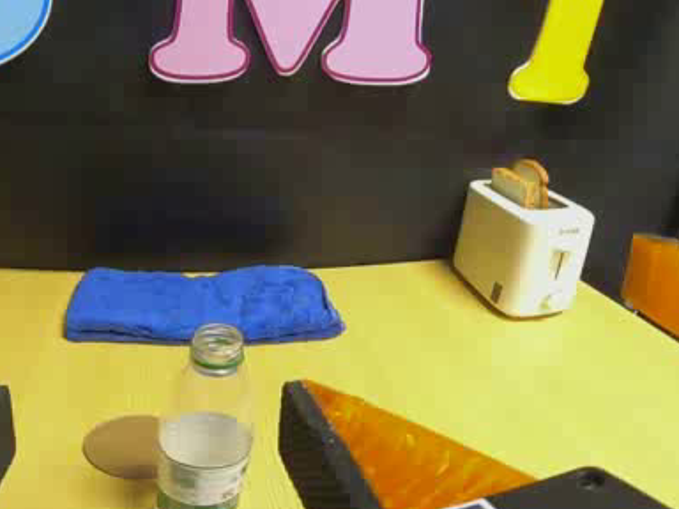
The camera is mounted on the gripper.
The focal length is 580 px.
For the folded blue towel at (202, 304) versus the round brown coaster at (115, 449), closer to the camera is the round brown coaster.
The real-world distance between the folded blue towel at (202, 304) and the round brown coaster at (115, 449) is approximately 27.7 centimetres.
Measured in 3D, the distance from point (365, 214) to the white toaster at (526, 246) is 24.0 centimetres.
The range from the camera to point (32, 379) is 54.9 centimetres.
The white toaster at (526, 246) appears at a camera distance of 76.2 centimetres.
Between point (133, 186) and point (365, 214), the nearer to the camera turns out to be point (133, 186).
